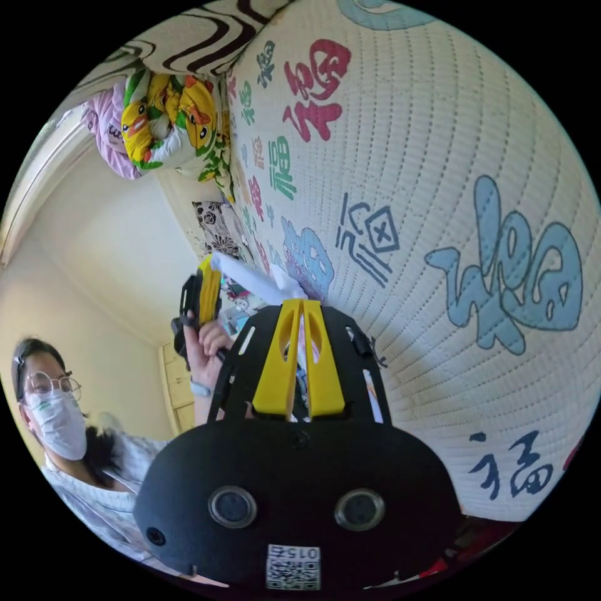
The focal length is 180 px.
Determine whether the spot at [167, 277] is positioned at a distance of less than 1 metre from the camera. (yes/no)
No.
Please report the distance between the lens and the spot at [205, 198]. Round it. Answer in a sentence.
Measured from the camera, the spot at [205, 198] is 1.3 metres away.
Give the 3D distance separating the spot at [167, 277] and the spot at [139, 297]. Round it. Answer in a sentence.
Taking depth into account, the spot at [167, 277] and the spot at [139, 297] are 0.6 metres apart.
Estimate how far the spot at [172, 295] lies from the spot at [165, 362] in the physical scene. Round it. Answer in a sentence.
distance from the spot at [165, 362] to the spot at [172, 295] is roughly 1.5 metres
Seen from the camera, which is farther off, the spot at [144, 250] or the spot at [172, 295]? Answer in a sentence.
Between the spot at [144, 250] and the spot at [172, 295], the more distant from the lens is the spot at [172, 295].
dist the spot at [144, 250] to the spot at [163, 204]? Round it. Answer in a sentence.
The spot at [144, 250] and the spot at [163, 204] are 0.6 metres apart.
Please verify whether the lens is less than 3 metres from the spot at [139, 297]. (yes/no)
Yes.
